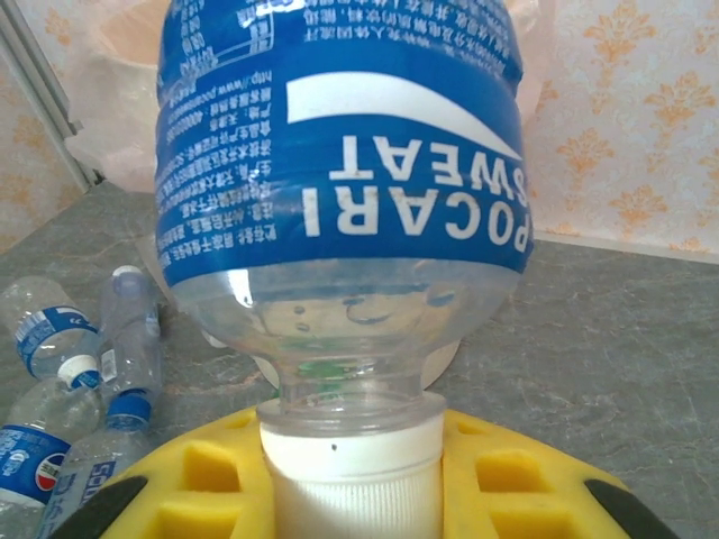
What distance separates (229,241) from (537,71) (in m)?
0.234

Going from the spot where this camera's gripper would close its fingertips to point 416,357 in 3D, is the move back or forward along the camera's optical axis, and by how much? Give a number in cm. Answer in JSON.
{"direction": "back", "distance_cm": 2.1}

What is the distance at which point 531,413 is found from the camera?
37.2 cm

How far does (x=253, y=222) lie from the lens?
0.060 m

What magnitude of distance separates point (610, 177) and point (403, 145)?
1.747ft

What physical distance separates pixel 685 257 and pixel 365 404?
0.568m

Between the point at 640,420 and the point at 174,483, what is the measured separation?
15.89 inches

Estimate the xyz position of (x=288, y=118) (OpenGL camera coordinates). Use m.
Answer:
(-0.010, 0.020, -0.060)

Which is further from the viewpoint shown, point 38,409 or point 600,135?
point 600,135

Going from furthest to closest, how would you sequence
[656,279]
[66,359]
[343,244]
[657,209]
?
[657,209] → [656,279] → [66,359] → [343,244]

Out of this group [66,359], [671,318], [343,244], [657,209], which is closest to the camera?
[343,244]

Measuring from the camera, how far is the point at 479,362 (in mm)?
415

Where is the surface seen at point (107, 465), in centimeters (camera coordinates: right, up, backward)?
(-18.3, -14.2, -31.0)

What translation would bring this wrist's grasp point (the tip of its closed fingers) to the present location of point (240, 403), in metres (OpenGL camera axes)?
(-0.113, -0.091, -0.308)

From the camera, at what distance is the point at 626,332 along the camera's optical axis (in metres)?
0.426

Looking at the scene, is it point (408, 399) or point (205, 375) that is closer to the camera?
point (408, 399)

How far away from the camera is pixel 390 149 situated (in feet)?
0.198

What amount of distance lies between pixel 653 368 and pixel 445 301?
421mm

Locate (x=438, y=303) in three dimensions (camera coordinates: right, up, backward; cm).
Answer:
(1.1, -0.6, -6.6)

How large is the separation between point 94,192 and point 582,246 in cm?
73.6

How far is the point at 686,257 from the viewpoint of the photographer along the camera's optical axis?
0.498m

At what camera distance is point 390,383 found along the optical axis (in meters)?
0.069

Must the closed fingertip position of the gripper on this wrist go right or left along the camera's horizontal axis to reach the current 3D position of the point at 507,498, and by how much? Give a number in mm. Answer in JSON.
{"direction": "right", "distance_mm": 19}

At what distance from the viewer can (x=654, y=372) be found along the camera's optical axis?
392 mm

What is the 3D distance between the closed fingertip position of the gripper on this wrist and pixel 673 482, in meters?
0.348

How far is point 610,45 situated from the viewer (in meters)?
0.425

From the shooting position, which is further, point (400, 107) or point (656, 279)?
point (656, 279)
